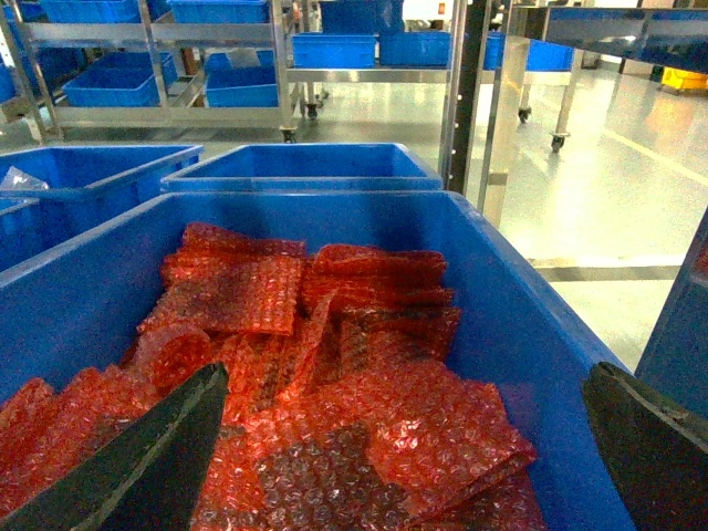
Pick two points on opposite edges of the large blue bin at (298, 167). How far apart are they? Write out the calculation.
Actual size: about 35.0 cm
Endpoints: (189, 167), (429, 167)
Size in pixels = 429 - 189 = 240 px
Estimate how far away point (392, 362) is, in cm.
36.8
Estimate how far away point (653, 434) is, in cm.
8.0
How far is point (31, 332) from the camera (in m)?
0.29
